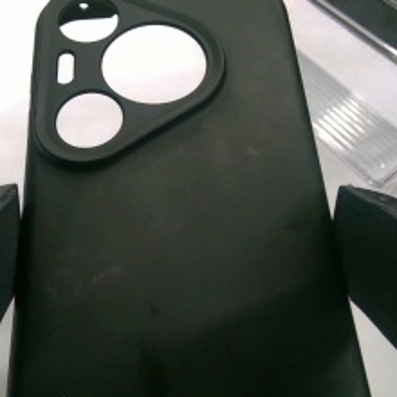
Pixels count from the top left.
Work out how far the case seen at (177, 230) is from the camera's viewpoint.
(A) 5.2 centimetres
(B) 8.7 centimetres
B
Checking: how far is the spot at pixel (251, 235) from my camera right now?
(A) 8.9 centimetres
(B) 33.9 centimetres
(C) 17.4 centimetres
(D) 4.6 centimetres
A
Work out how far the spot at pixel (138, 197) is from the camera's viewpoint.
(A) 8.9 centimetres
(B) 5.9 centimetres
A
